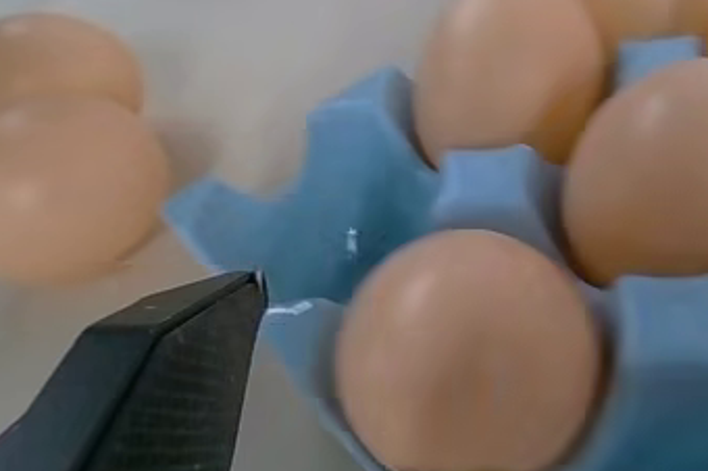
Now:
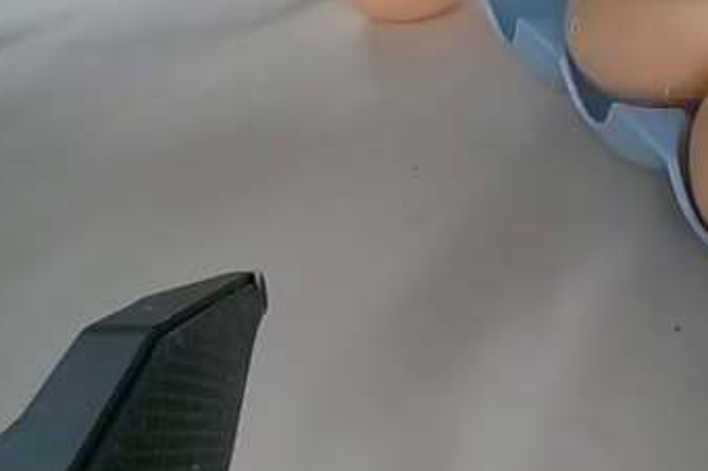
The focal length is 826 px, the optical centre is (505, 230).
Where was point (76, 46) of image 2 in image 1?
out of view
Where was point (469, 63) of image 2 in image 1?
hidden
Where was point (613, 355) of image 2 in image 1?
out of view
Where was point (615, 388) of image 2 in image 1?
out of view
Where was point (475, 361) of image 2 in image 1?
out of view
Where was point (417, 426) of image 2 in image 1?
out of view
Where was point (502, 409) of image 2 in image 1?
out of view
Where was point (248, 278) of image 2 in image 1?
on the gripper
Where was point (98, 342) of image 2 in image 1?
on the gripper
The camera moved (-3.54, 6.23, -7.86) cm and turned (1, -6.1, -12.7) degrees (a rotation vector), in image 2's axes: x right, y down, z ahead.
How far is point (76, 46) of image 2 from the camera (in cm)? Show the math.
Match in image 1: out of view, so can't triangulate
Estimated depth ≈ 28.6 cm
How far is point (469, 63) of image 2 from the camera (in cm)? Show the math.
Match in image 1: hidden, so can't triangulate
Estimated depth ≈ 26.8 cm
